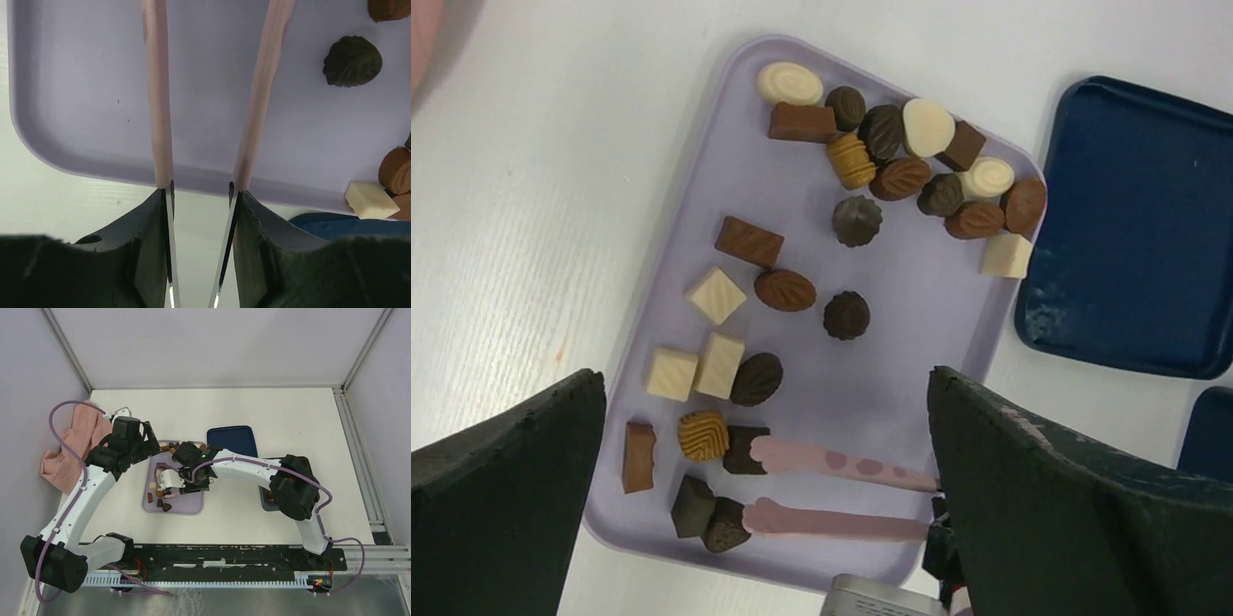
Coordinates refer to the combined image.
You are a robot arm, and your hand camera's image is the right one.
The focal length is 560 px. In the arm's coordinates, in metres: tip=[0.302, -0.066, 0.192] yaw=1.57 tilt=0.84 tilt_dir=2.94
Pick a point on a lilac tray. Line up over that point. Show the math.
Lilac tray: at (914, 322)
Going straight down, the gripper lands at: (699, 323)
Error right in the image ≈ 0.136 m
Error up in the image ≈ -0.004 m
Image right, in the arm's axes = (cos(yaw), sin(yaw)) = (cos(1.57), sin(1.57)) = (0.001, 1.000)
Image up, in the arm's axes = (-sin(yaw), cos(yaw)) = (-1.000, 0.001)
Move = error right · image right + error up · image up = 0.136 · (0.001, 1.000) + (-0.004) · (-1.000, 0.001) = (0.004, 0.136) m
Target = tip + move = (0.302, -0.066) + (0.004, 0.136) = (0.306, 0.070) m
Distance to move = √(0.004² + 0.136²) = 0.136 m
Lined up to begin with (within 0.02 m)? 0.136 ≥ 0.02, so no
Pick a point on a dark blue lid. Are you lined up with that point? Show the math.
Dark blue lid: at (1151, 231)
Going straight down, the gripper lands at: (699, 323)
Error right in the image ≈ 0.319 m
Error up in the image ≈ 0.056 m
Image right, in the arm's axes = (cos(yaw), sin(yaw)) = (cos(1.57), sin(1.57)) = (0.001, 1.000)
Image up, in the arm's axes = (-sin(yaw), cos(yaw)) = (-1.000, 0.001)
Move = error right · image right + error up · image up = 0.319 · (0.001, 1.000) + 0.056 · (-1.000, 0.001) = (-0.056, 0.319) m
Target = tip + move = (0.302, -0.066) + (-0.056, 0.319) = (0.246, 0.253) m
Distance to move = √((-0.056)² + 0.319²) = 0.324 m
Lined up (within 0.02 m)? 0.324 ≥ 0.02, so no
